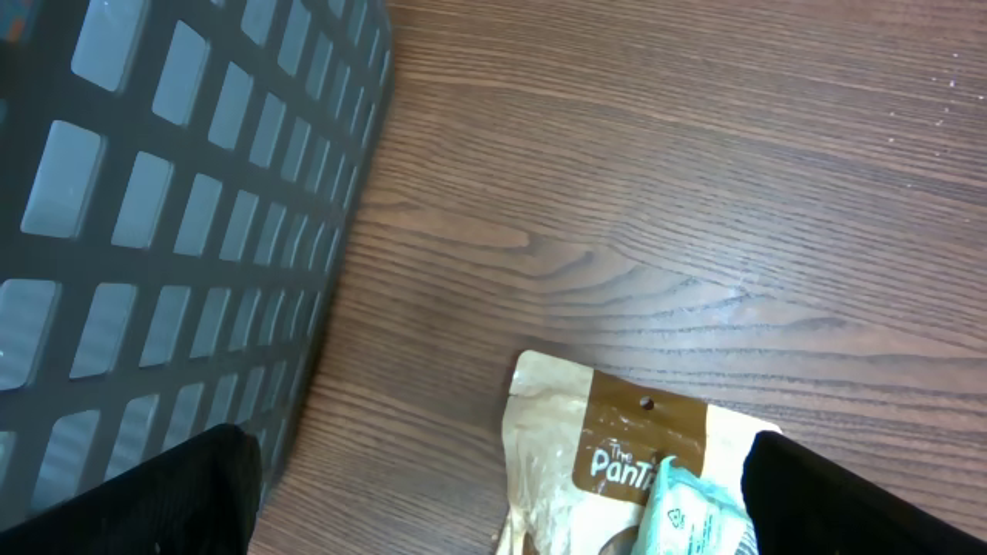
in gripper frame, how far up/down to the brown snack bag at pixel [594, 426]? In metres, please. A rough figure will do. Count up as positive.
-0.12
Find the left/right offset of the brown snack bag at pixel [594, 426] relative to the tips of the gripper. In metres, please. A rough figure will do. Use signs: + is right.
+0.05
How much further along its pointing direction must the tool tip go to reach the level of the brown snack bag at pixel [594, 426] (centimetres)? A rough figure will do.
14
